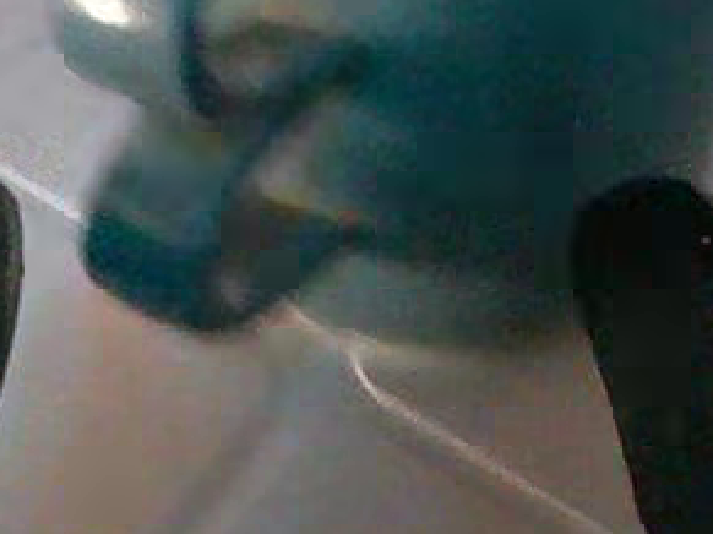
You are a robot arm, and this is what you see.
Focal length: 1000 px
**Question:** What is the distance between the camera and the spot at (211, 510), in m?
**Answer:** 0.127

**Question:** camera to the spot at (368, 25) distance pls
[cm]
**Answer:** 10.6

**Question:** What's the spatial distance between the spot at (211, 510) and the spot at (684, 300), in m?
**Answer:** 0.067

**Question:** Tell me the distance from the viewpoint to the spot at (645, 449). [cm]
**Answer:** 9.5

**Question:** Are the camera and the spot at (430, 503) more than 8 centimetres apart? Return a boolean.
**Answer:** True

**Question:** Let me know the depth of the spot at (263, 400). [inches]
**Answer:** 5.6

